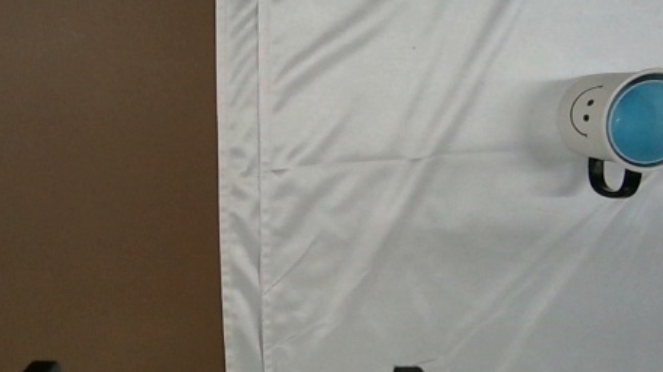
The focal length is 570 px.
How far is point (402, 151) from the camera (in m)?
0.595
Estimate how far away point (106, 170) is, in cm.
58.8
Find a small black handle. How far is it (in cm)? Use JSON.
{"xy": [596, 166], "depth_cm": 58.8}
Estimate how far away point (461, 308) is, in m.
0.628
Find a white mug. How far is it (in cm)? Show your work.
Pixel: (634, 118)
Edges: (604, 74), (661, 166)
Size in pixels = √((661 - 604)² + (166 - 74)²) = 108 px
Physical size ≈ 10.0 cm
Depth = focal length × physical size / size in pixels = 570 × 10.0 / 108 = 52.8 cm
